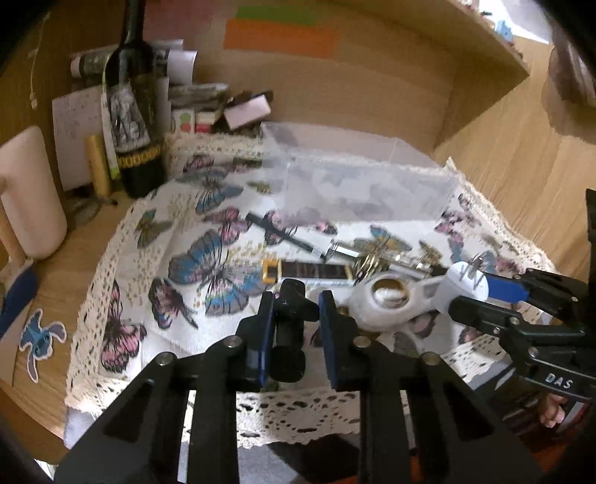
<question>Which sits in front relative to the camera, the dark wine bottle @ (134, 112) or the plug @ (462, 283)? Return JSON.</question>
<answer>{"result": "plug"}</answer>
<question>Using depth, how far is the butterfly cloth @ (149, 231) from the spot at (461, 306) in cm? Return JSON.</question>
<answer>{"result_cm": 27.7}</answer>
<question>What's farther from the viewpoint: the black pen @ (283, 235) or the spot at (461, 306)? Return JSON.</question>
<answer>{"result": "black pen @ (283, 235)"}</answer>
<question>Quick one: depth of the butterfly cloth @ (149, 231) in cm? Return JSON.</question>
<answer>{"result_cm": 20.1}</answer>
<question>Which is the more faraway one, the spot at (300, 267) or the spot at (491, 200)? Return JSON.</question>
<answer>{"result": "spot at (491, 200)"}</answer>
